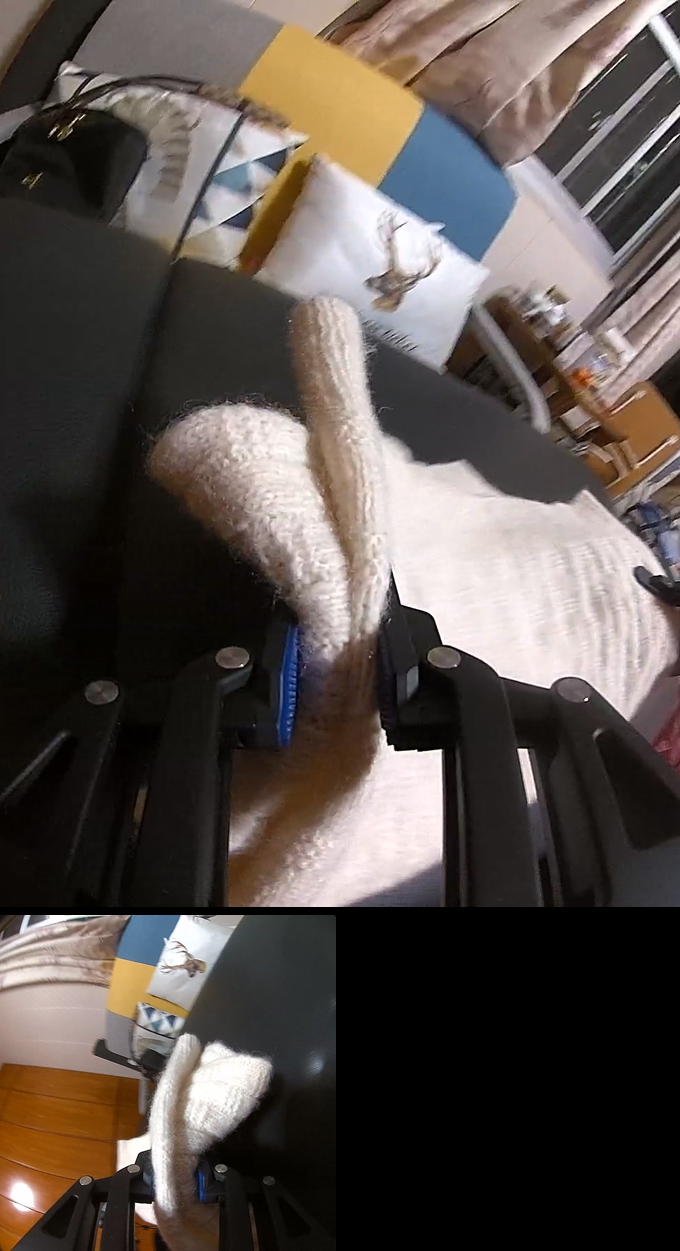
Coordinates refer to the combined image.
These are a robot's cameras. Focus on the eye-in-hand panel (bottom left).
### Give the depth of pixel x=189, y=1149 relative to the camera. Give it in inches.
about 3.4 in

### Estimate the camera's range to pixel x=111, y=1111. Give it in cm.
about 148.5 cm

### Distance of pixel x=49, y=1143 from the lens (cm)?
about 107.8 cm

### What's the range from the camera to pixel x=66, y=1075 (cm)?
about 156.7 cm

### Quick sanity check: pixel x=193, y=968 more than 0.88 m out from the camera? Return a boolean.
false

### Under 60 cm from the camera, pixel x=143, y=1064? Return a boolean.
false

